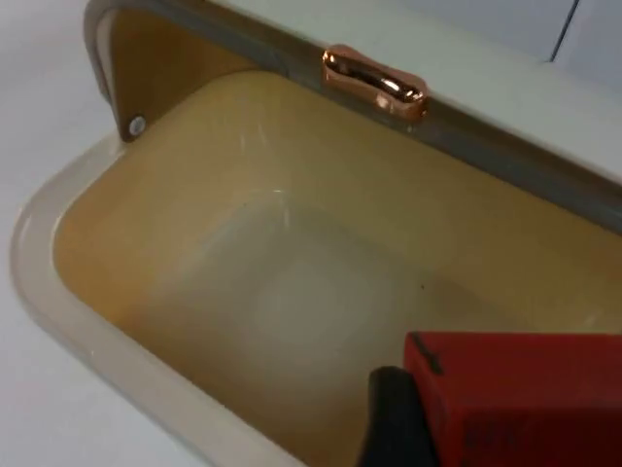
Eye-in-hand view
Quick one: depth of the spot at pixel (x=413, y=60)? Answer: The camera is 0.561 m from the spot at pixel (x=413, y=60).
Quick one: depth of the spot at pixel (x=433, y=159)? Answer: The camera is 0.406 m from the spot at pixel (x=433, y=159).
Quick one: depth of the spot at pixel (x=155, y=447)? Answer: The camera is 0.386 m from the spot at pixel (x=155, y=447).
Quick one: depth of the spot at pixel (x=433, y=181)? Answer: The camera is 0.419 m from the spot at pixel (x=433, y=181).
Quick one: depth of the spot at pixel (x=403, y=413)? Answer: The camera is 0.093 m from the spot at pixel (x=403, y=413).
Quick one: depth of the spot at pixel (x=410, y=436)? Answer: The camera is 0.086 m from the spot at pixel (x=410, y=436).
